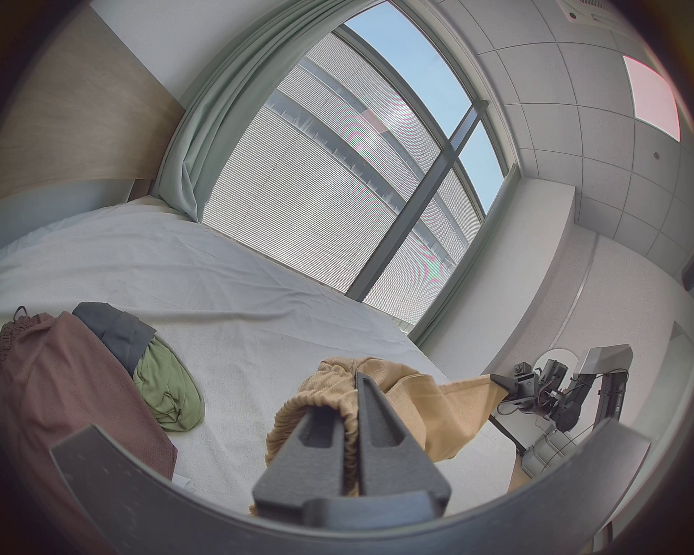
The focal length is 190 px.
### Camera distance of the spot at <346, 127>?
Looks like 103.0 centimeters.

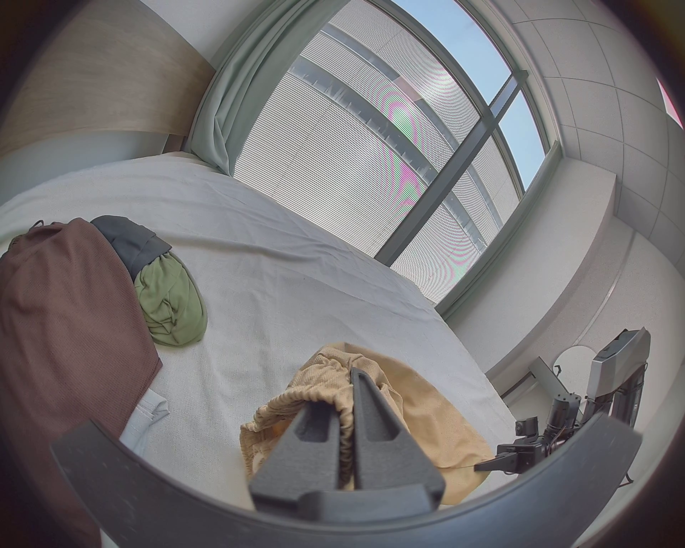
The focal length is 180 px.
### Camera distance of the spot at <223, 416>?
Looks like 15.4 centimeters.

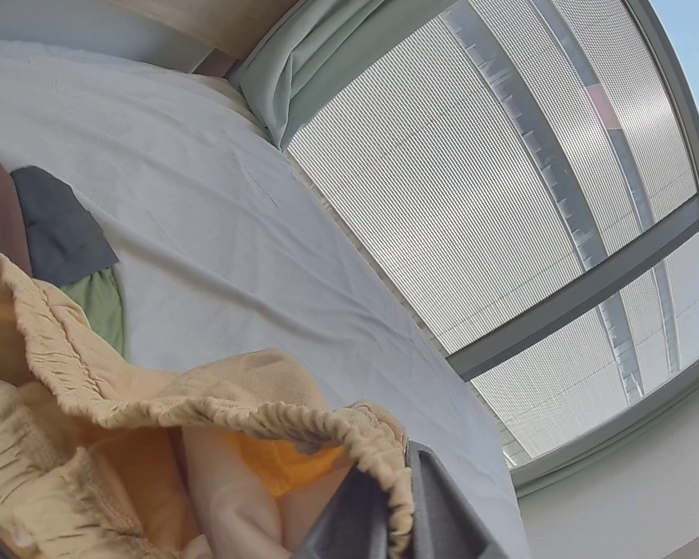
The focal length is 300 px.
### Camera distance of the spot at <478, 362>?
Looks like 132.6 centimeters.

